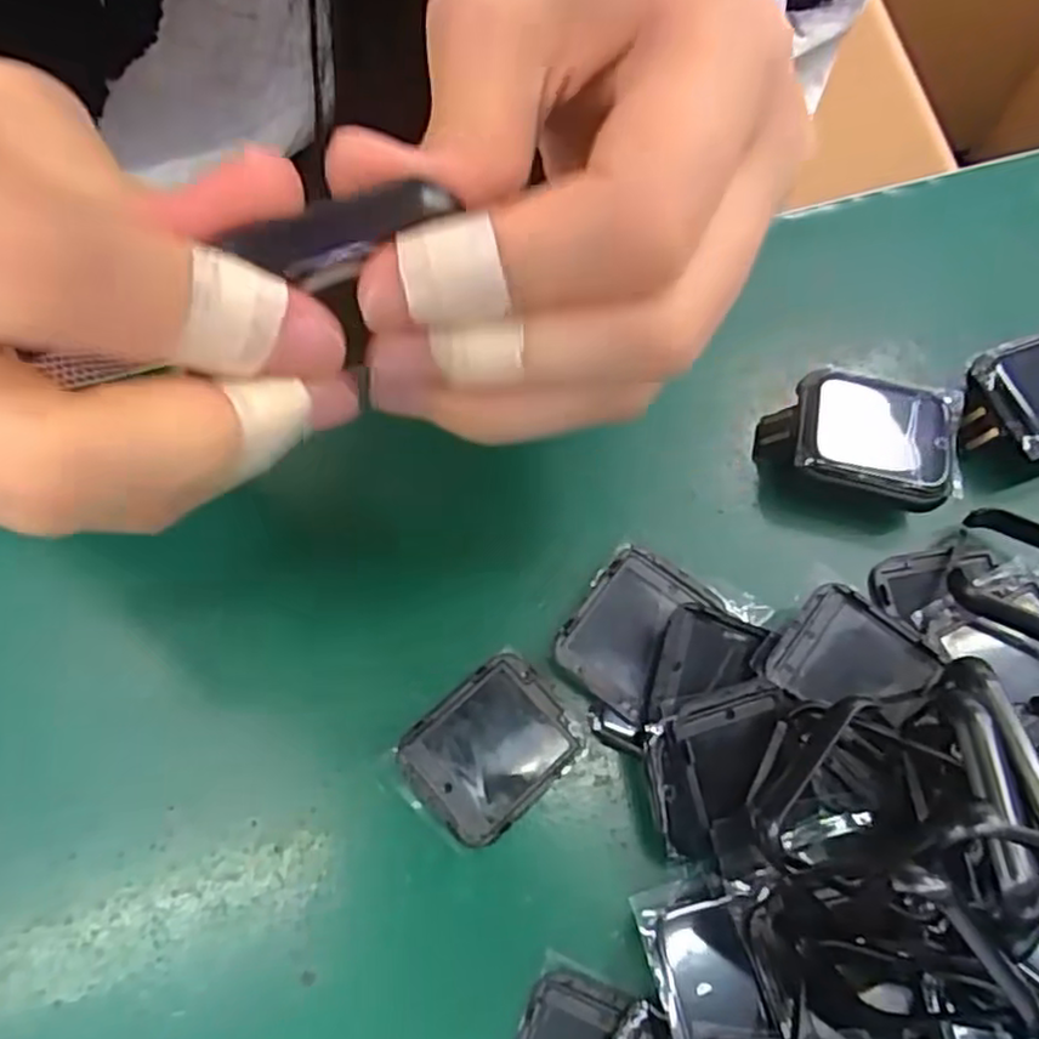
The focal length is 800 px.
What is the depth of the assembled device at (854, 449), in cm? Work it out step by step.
Edges: (758, 421), (955, 463)
Actual size ≈ 5.6 cm
Apparent size = sqrt((955 - 758)^2 + (463 - 421)^2) = 201 px
Distance from the camera = focal length * actual size / apparent size = 800 * 5.6 / 201 = 22.3 cm
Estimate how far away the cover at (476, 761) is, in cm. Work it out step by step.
Edges: (422, 805), (547, 688)
Actual size ≈ 4.2 cm
Apparent size = sqrt((547 - 422)^2 + (805 - 688)^2) = 171 px
Distance from the camera = focal length * actual size / apparent size = 800 * 4.2 / 171 = 19.6 cm
